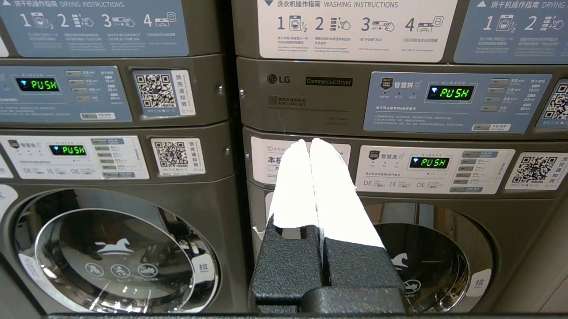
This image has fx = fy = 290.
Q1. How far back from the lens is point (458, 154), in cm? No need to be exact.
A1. Estimated at 53 centimeters.

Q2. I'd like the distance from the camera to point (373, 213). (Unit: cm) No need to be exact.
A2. It's roughly 61 centimeters from the lens.

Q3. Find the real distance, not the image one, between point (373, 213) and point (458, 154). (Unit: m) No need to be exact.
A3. Somewhere around 0.20 meters.

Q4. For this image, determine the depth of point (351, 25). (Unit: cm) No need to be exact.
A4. Looks like 43 centimeters.

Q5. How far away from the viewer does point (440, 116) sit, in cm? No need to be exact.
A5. 49 centimeters from the camera.

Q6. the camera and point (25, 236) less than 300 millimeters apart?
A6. no

